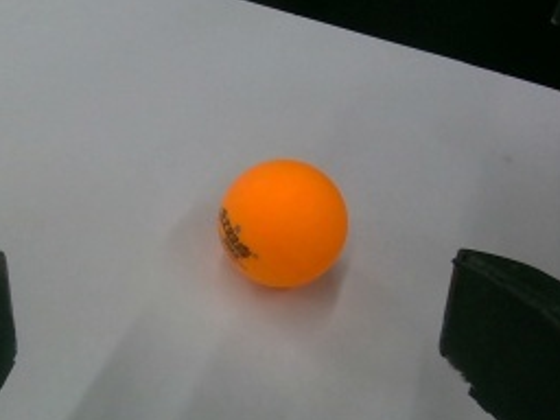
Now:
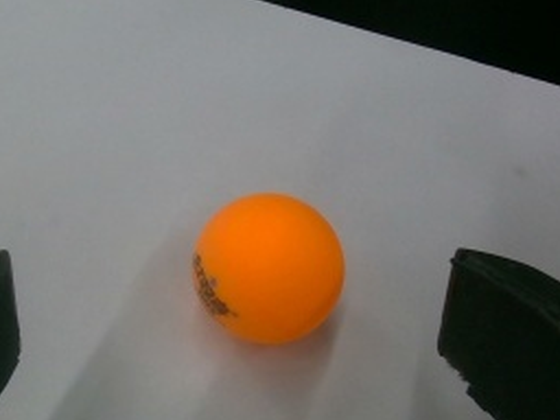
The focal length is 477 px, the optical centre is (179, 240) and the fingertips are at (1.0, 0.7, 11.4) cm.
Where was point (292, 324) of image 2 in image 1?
[305, 266]
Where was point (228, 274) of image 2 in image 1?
[250, 224]
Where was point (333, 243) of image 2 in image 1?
[340, 203]
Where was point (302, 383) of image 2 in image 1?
[311, 325]
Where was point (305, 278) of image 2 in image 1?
[315, 226]
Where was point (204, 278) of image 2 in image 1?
[229, 227]
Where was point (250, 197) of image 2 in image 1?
[269, 162]
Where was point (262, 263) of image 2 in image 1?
[280, 213]
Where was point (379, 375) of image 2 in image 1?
[379, 320]
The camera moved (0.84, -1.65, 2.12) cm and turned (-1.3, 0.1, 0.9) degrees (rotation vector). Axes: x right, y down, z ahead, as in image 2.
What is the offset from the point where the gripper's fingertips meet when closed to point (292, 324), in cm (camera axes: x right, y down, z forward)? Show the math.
In image 1: (305, 266)
Lens distortion: small
With the camera's turn undone = (305, 266) rotated by (1.3, -0.1, -0.9) degrees = (304, 253)
Shift in y = 253 - 324 = -71 px
Pixels from centre = 253 - 240 = 13 px
Depth = (focal length · move down - pixels from centre · move ahead) / shift = (477 · (-1.65) - 13 · 2.12) / (-71) = (-787.05 - 27.56) / (-71) = -814.61 / (-71) = 11.5 cm
Right of the camera = (x - centre x) · depth / focal length = (292 - 179) · 11.5 / 477 = 2.7 cm
Down from the camera = (y - centre y) · depth / focal length = (324 - 240) · 11.5 / 477 = 2.0 cm
Offset = (right, down, depth) - fingertips = (2.7, 2.0, 11.5) - (1.0, 0.7, 11.4) = (1.7, 1.3, 0.1) cm
Would closing now pinch that exact spot? maybe
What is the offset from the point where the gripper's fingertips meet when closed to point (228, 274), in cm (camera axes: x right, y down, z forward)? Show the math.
In image 1: (250, 224)
Lens distortion: small
With the camera's turn undone = (250, 224) rotated by (1.3, -0.1, -0.9) degrees = (249, 212)
Shift in y = 212 - 274 = -62 px
Pixels from centre = 212 - 240 = -28 px
Depth = (focal length · move down - pixels from centre · move ahead) / shift = (477 · (-1.65) - (-28) · 2.12) / (-62) = (-787.05 - (-59.36)) / (-62) = -727.69 / (-62) = 11.7 cm
Right of the camera = (x - centre x) · depth / focal length = (228 - 179) · 11.7 / 477 = 1.2 cm
Down from the camera = (y - centre y) · depth / focal length = (274 - 240) · 11.7 / 477 = 0.8 cm
Offset = (right, down, depth) - fingertips = (1.2, 0.8, 11.7) - (1.0, 0.7, 11.4) = (0.2, 0.1, 0.3) cm
Would closing now pinch that exact spot? yes
